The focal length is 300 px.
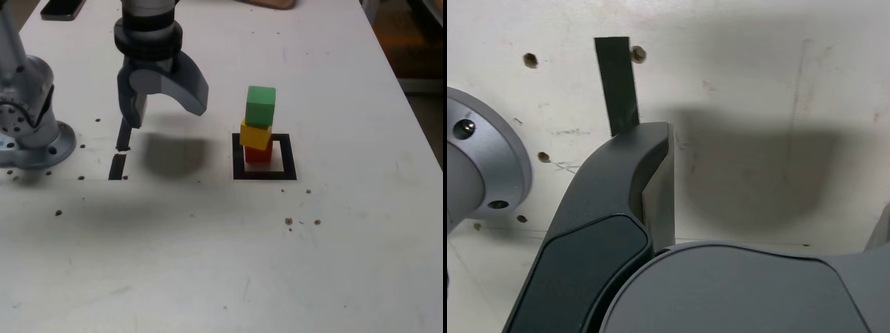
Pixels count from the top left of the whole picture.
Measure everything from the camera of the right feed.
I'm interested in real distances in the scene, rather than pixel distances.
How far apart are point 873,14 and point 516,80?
0.199m

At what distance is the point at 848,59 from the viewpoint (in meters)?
0.155

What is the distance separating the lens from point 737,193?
0.693ft

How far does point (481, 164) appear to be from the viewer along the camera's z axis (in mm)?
206

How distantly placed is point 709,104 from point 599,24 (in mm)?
77

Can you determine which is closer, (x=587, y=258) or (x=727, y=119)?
(x=587, y=258)

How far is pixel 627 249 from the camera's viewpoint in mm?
67

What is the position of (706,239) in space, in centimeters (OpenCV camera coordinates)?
(3.0, 5.8, 23.9)

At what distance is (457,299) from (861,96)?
44.8 cm

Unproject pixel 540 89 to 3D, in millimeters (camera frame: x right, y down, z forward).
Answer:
(-81, -48, 186)

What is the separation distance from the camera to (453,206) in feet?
0.621

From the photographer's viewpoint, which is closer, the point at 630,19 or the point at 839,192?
the point at 630,19

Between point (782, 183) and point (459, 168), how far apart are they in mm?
217

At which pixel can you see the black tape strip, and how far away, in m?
(617, 85), 0.179 m

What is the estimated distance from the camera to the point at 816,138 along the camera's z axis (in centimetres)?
18.1

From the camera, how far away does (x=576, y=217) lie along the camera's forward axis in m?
0.076

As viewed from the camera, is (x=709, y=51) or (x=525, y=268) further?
(x=525, y=268)

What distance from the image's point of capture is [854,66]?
157 millimetres
